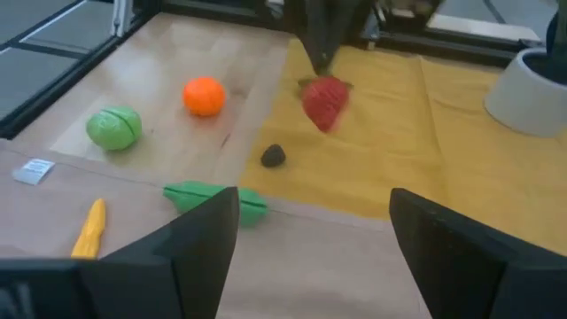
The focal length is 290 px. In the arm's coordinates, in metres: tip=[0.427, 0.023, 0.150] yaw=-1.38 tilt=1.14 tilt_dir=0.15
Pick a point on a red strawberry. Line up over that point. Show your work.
Red strawberry: at (325, 92)
Where the gripper would land: below the image
Offset right in the image ≈ 0.017 m
Offset up in the image ≈ 0.093 m
Image right, in the arm's axes = (cos(yaw), sin(yaw)) = (cos(-1.38), sin(-1.38)) = (0.190, -0.982)
Image up, in the arm's axes = (-sin(yaw), cos(yaw)) = (0.982, 0.190)
Move = offset right × image right + offset up × image up = 0.017 × (0.190, -0.982) + 0.093 × (0.982, 0.190) = (0.095, 0.001) m
Target = tip + move = (0.427, 0.023) + (0.095, 0.001) = (0.522, 0.024) m
Distance to move = √(0.095² + 0.001²) = 0.095 m
Lined up before the move (within 0.02 m)? 0.095 ≥ 0.02, so no
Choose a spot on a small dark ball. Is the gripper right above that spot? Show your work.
Small dark ball: at (275, 155)
Where the gripper would land: below the image
Offset right in the image ≈ -0.007 m
Offset up in the image ≈ 0.159 m
Image right, in the arm's axes = (cos(yaw), sin(yaw)) = (cos(-1.38), sin(-1.38)) = (0.190, -0.982)
Image up, in the arm's axes = (-sin(yaw), cos(yaw)) = (0.982, 0.190)
Move = offset right × image right + offset up × image up = -0.007 × (0.190, -0.982) + 0.159 × (0.982, 0.190) = (0.155, 0.037) m
Target = tip + move = (0.427, 0.023) + (0.155, 0.037) = (0.582, 0.060) m
Distance to move = √(0.155² + 0.037²) = 0.159 m
Lined up (within 0.02 m)? 0.159 ≥ 0.02, so no
